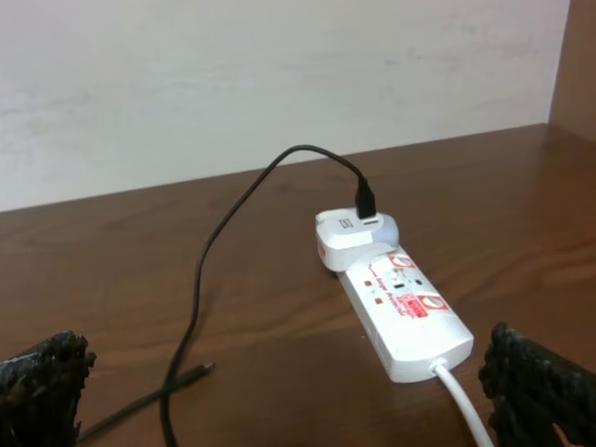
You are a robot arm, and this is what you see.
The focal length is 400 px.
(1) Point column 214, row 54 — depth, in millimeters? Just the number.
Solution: 523
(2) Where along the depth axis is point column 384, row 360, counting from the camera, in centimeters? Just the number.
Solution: 28
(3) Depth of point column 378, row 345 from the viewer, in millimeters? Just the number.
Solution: 292
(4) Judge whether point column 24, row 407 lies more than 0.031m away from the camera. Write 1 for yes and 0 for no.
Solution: 1
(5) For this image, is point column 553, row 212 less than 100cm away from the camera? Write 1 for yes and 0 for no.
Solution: 1
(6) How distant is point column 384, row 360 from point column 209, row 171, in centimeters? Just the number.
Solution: 41
